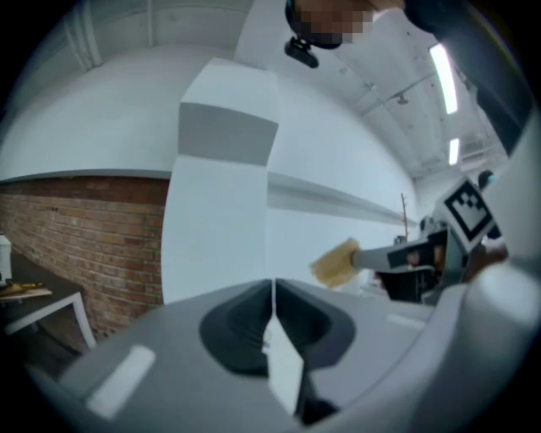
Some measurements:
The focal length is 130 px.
Q1. Identify whichever of the spot at (295,234) and the spot at (258,266) lies farther from the camera.
A1. The spot at (295,234)

Q2. Compute the depth of the spot at (367,134) in camera coordinates. Roughly is fine.
A2. 134 cm

Q3. depth from camera for the spot at (381,243)
Roughly is fine.
A3. 132 cm

Q4. Give me the depth of the spot at (175,183). Roughly is fine.
A4. 42 cm

Q5. The spot at (217,162) is how far from the camera? Roughly is fine.
A5. 50 cm

Q6. Depth of the spot at (169,167) from the viewer? Roughly is fine.
A6. 46 cm

